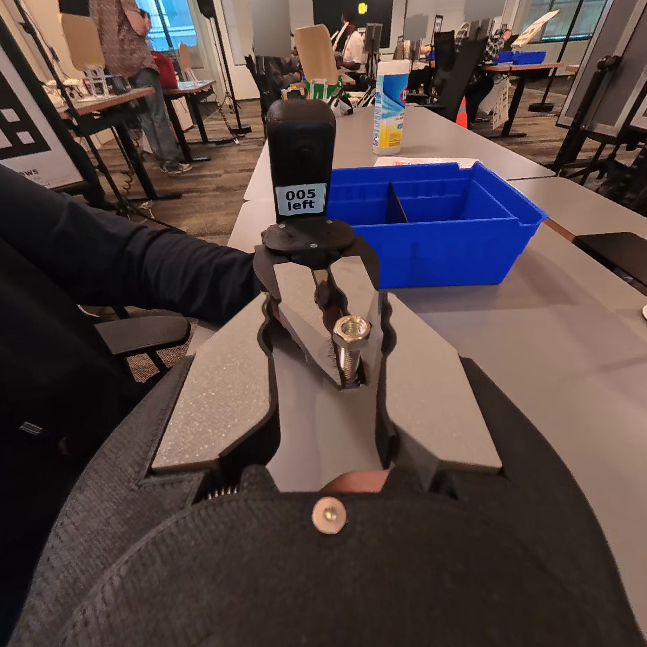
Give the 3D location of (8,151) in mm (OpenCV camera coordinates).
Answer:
(-638, -350, 583)

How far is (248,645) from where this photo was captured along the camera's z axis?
0.038 metres

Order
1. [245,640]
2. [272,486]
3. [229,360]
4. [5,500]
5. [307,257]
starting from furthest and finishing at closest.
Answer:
[5,500]
[307,257]
[229,360]
[272,486]
[245,640]

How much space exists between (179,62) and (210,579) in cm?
560.2

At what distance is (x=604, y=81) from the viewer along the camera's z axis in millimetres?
759

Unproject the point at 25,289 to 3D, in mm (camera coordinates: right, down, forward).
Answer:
(-302, -35, 292)

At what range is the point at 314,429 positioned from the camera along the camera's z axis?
0.261 metres

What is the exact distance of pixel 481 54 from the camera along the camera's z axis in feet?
5.471

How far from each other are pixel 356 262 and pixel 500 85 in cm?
501.8

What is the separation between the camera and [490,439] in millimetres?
66

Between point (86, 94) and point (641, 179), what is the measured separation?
12.997 ft

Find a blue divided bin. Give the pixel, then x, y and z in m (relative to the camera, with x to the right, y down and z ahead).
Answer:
[447,254], at (0.155, -0.086, 0.349)

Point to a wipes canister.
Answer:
[390,108]

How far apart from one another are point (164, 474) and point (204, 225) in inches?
103.12

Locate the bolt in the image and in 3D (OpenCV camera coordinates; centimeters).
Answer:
(350, 356), at (1.4, 1.6, 14.0)

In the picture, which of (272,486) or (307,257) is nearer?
(272,486)

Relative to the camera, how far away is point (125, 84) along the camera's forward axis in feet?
7.026

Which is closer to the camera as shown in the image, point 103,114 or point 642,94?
point 642,94

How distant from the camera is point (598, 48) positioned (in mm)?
770

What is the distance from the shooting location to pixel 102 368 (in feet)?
1.120
